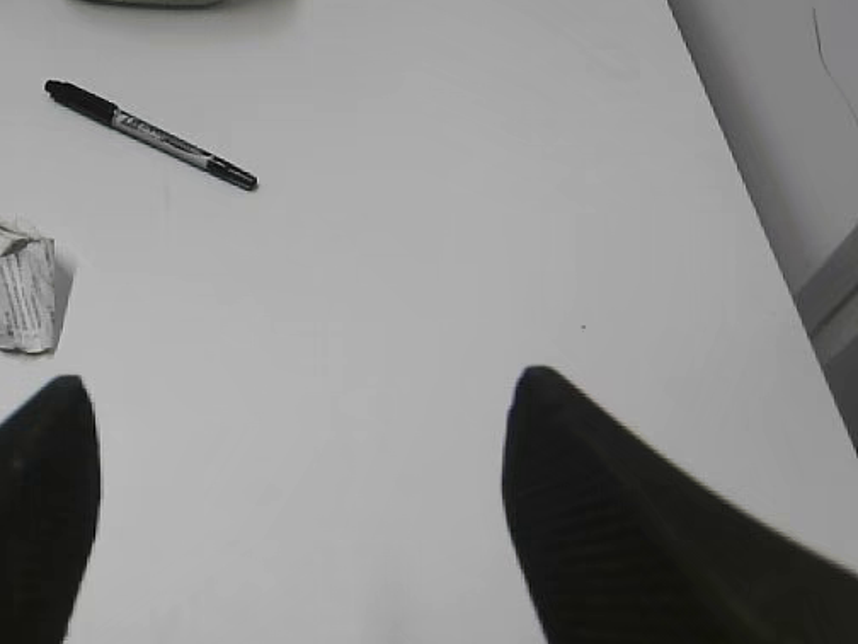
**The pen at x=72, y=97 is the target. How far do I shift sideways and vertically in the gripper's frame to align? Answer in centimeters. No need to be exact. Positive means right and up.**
[-13, -4]

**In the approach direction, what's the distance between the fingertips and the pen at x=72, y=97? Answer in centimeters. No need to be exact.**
37

